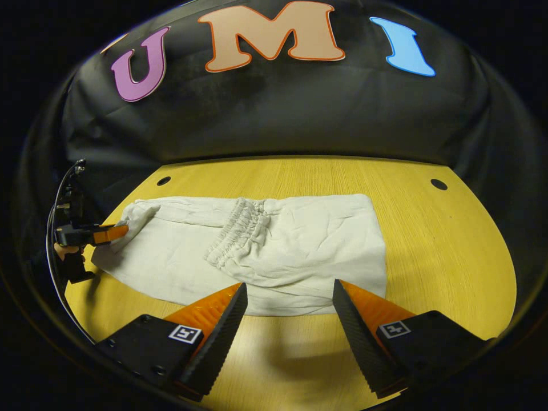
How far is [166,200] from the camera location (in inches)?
17.94

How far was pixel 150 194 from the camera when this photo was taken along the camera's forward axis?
1.766ft

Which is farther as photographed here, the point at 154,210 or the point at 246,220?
the point at 154,210

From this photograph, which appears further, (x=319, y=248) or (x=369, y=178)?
(x=369, y=178)

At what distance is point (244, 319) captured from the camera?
197 mm

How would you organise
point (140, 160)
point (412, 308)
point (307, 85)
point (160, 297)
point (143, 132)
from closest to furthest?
1. point (412, 308)
2. point (160, 297)
3. point (307, 85)
4. point (143, 132)
5. point (140, 160)

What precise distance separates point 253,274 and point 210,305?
0.122 meters

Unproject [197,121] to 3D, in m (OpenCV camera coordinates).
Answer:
(-0.248, -0.301, 0.489)

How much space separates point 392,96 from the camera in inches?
12.99

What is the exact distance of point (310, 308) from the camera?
0.188 m

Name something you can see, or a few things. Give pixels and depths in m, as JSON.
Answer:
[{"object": "table", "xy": [434, 240], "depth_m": 0.237}, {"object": "trousers", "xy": [263, 251], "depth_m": 0.273}]

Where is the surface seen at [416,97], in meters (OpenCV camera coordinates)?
(0.386, -0.350, 0.299)

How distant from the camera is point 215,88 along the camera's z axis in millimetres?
395

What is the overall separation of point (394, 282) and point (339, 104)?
1.553 feet

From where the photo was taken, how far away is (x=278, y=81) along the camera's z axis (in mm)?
375

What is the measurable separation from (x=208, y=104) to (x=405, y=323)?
0.619m

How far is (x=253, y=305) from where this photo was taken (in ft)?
0.661

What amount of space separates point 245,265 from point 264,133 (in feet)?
1.373
